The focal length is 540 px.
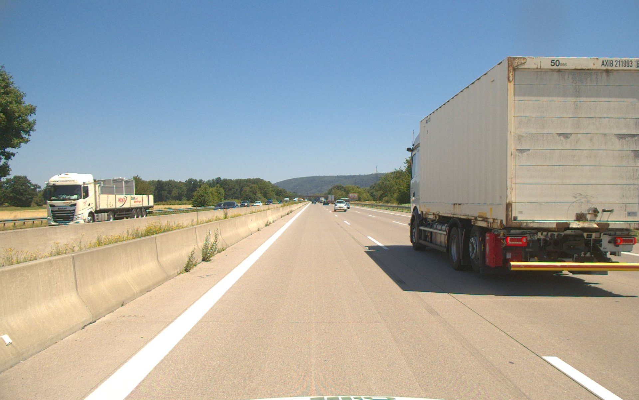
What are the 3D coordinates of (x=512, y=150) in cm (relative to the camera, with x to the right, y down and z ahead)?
(305, -71, 873)

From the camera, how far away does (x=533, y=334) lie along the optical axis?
6230 mm

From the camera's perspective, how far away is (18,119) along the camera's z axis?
132 ft

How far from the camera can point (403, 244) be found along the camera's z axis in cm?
1903

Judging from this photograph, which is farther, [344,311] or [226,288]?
[226,288]

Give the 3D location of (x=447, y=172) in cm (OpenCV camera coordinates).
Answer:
(297, -55, 1299)

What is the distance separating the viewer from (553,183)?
7804 mm

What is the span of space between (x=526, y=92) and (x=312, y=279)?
5021mm

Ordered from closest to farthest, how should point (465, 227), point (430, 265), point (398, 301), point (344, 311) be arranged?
point (344, 311) → point (398, 301) → point (465, 227) → point (430, 265)

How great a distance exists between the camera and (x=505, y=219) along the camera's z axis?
9.07 meters

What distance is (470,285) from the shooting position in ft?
32.2

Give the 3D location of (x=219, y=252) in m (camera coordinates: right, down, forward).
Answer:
(-3.01, 1.53, 15.43)

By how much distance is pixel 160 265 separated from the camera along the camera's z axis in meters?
10.1

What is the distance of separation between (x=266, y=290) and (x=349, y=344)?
145 inches

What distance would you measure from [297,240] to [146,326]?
13.9 m

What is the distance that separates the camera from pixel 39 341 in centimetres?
536

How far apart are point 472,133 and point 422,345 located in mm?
6267

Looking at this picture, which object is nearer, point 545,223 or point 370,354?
point 370,354

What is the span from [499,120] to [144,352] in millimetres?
6884

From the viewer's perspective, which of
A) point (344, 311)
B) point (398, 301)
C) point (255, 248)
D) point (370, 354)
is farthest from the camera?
point (255, 248)

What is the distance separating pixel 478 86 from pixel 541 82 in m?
2.86

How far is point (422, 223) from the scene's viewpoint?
53.0 ft

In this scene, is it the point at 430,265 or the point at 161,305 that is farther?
the point at 430,265
